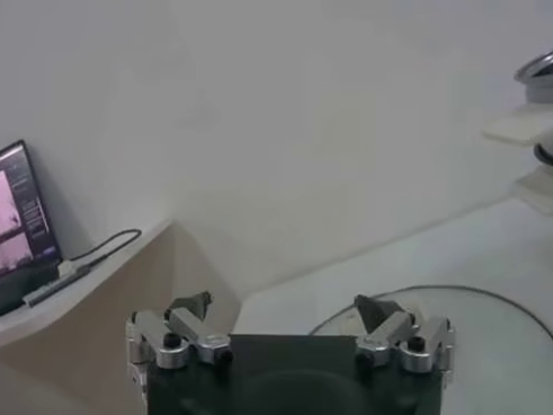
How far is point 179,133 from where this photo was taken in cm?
65.6

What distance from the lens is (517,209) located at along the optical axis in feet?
1.841

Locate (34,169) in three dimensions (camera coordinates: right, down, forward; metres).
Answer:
(-0.466, -0.072, 0.699)

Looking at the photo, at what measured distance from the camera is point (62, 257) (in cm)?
68.9

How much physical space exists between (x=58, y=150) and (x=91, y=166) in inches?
2.87

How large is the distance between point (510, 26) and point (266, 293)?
1.884ft

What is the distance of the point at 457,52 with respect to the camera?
56.4 centimetres

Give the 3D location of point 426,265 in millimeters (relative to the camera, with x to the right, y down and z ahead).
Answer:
(215, 83, 533)

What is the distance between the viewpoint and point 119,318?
0.764 m

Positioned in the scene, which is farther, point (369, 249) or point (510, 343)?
point (369, 249)

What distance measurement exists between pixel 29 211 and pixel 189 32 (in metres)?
0.450

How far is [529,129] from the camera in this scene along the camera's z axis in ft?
0.877

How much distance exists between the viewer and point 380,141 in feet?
2.014

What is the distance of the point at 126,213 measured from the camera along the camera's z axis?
2.325 ft

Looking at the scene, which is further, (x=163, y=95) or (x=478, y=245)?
(x=163, y=95)

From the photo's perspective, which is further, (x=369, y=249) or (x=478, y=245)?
(x=369, y=249)

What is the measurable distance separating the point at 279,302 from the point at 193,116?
0.354 metres

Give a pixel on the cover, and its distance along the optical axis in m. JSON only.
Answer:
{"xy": [494, 337], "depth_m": 0.362}
